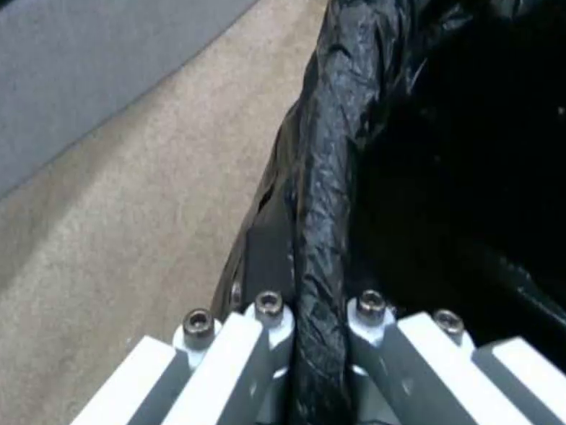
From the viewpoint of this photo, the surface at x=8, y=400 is 35.0cm away.
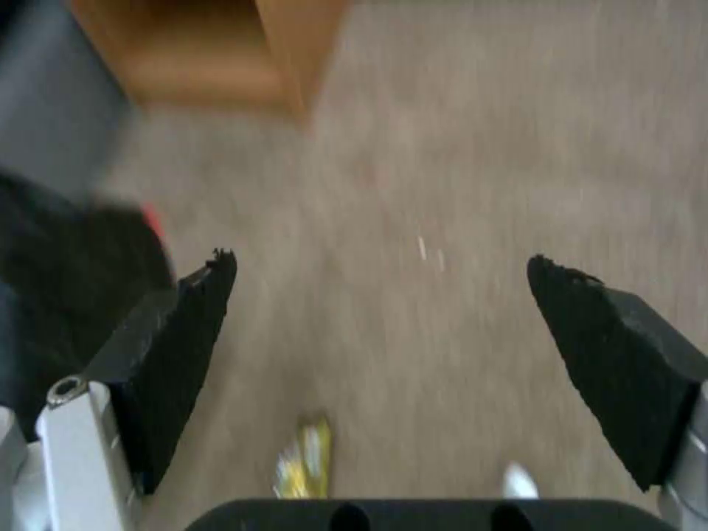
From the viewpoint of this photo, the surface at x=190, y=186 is 64.1cm away.
